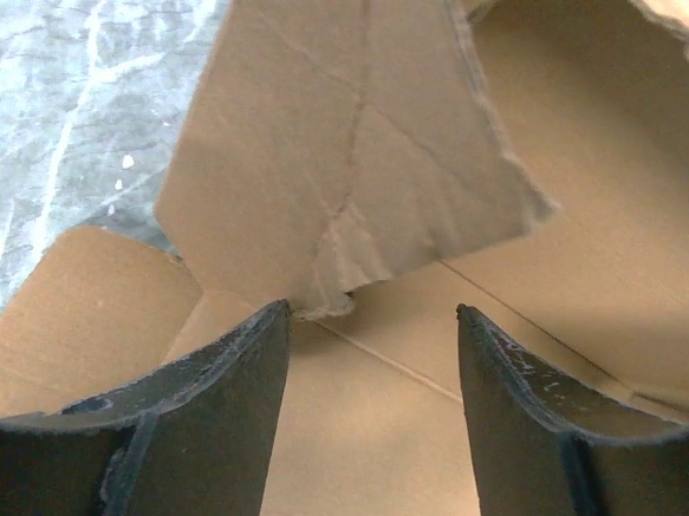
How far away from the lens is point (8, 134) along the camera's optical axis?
0.660ft

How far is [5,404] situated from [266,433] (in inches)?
4.31

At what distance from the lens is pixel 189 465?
79 mm

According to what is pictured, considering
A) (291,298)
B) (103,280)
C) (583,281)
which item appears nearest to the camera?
(291,298)

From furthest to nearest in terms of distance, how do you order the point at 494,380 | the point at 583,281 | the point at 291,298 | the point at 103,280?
the point at 583,281 > the point at 103,280 > the point at 291,298 > the point at 494,380

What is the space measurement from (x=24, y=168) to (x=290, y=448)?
0.153 m

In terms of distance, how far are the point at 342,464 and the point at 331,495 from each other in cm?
1.4

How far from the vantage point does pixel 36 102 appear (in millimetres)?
205

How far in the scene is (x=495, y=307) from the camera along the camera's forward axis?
272 mm

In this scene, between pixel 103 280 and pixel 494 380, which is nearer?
pixel 494 380

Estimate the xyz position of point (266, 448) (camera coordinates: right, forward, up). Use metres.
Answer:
(-0.018, 0.126, -0.046)

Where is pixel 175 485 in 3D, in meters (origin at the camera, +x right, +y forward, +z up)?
(-0.024, 0.075, -0.032)

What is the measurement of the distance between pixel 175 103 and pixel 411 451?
7.60 inches

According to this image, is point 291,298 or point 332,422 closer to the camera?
point 291,298

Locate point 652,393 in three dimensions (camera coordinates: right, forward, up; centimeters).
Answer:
(19.3, 30.0, -8.5)

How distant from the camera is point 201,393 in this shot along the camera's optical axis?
0.085 metres

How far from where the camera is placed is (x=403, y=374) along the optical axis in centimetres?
24.9

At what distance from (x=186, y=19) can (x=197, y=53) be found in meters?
0.016

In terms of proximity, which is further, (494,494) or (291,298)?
(291,298)

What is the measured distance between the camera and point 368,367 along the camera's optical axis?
0.243 m

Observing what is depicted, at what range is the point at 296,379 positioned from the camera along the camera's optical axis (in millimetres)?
230

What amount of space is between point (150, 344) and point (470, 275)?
15.4cm

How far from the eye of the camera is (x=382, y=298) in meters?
0.249
